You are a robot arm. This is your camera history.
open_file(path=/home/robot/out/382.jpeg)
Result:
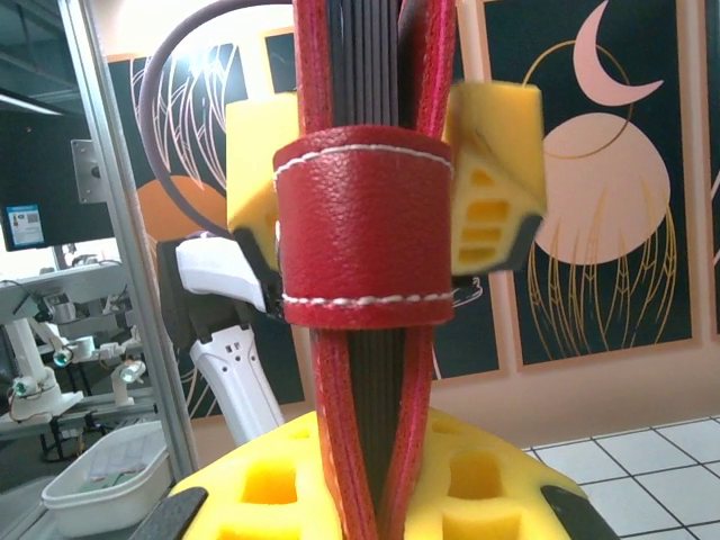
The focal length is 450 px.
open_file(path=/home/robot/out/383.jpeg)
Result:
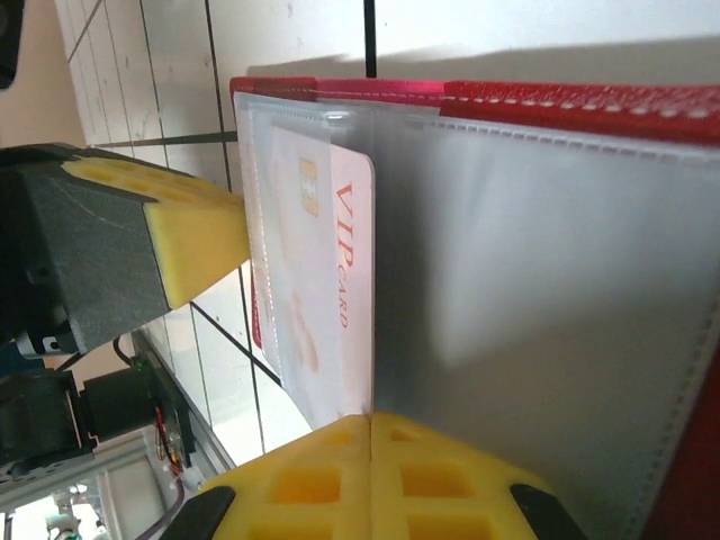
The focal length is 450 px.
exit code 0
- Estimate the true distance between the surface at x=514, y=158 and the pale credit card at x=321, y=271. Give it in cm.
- 4.8 cm
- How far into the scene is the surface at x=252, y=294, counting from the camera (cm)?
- 18.7 cm
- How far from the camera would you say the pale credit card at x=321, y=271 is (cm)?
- 10.0 cm
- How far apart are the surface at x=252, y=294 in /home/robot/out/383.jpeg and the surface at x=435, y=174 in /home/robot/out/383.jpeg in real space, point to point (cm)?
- 12.2 cm
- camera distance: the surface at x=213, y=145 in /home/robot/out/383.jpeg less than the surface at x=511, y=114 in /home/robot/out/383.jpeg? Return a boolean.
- False
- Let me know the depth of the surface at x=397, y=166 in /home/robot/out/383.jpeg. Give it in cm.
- 9.2 cm
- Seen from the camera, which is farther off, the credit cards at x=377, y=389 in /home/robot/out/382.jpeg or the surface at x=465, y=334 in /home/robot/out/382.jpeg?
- The surface at x=465, y=334 in /home/robot/out/382.jpeg
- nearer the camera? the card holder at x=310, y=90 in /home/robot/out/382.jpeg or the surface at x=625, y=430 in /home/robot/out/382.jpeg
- The card holder at x=310, y=90 in /home/robot/out/382.jpeg
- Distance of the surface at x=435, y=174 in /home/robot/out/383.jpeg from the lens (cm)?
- 8.4 cm
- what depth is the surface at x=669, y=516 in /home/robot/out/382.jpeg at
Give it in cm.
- 54.1 cm
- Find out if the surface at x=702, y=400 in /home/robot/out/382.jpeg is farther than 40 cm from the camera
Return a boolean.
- True
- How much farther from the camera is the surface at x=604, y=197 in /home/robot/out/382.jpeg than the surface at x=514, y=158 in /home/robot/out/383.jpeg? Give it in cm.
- 67.8 cm
